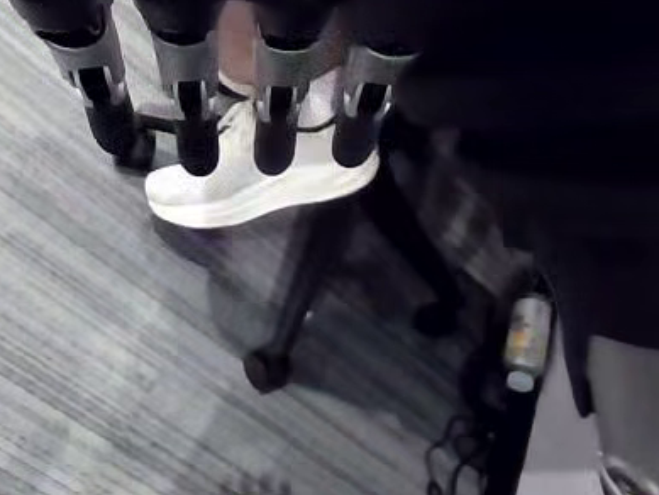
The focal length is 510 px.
Which object lies further away from the lens, point (470, 475) or point (193, 343)?

Point (470, 475), by depth.

Quick one: depth of point (193, 490)? (Unit: centimetres)

Looks like 63.6 centimetres.

In this picture, how far from the camera is point (610, 326)? (Unit: centimetres)

8.2 centimetres, roughly.

What is the Euclidean distance between point (193, 490) and point (517, 314)? (Unit: centimetres)

My estimate is 56.1 centimetres.

What's the 3D distance point (610, 326) to point (95, 39)? (Unit: centimetres)

Looks like 11.5 centimetres.

Camera distance of point (517, 314)? (Unit: centimetres)

Somewhere near 86.2 centimetres.

Quick one: point (29, 378) or point (95, 39), which is farther out from the camera?

Point (29, 378), it's more distant.

